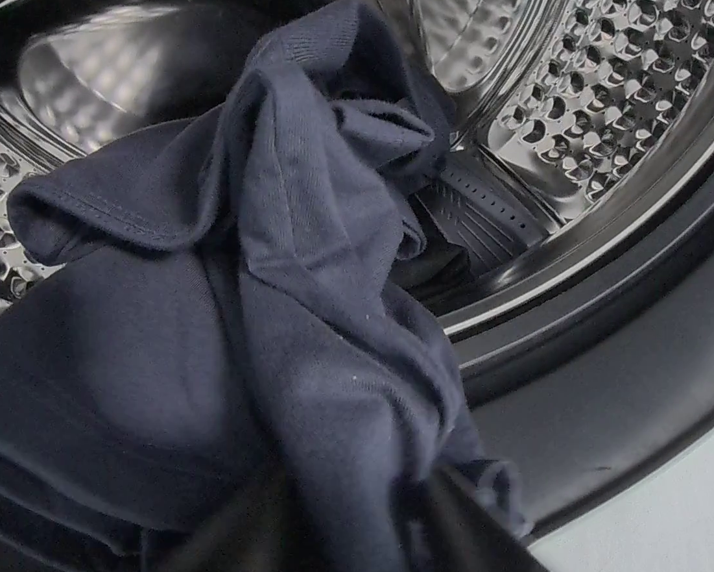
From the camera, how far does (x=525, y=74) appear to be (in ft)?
0.878

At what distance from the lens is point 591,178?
0.787ft

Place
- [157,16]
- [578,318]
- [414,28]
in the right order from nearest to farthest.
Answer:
1. [578,318]
2. [157,16]
3. [414,28]

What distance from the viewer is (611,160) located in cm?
22.5

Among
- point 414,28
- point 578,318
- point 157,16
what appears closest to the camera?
point 578,318

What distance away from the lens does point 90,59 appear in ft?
0.586

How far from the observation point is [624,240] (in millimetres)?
111

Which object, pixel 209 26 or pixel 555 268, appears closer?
pixel 555 268

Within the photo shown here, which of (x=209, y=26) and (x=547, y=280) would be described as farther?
(x=209, y=26)

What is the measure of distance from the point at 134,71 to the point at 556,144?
353mm

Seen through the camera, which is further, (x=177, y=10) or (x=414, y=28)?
(x=414, y=28)

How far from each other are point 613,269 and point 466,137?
10.11 inches

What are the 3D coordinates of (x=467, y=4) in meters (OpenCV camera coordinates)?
(0.097, -0.242, 0.230)

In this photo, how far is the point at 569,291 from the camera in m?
0.114

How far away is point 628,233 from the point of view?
110mm

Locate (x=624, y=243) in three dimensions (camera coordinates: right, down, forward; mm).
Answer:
(105, -17, 111)

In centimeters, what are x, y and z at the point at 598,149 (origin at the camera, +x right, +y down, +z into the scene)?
(20.1, -11.3, 23.2)

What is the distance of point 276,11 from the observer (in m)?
0.188

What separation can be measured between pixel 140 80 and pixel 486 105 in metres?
0.309

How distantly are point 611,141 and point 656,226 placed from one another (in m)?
0.178

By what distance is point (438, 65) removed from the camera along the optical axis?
266 millimetres

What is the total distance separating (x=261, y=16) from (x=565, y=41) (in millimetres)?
257
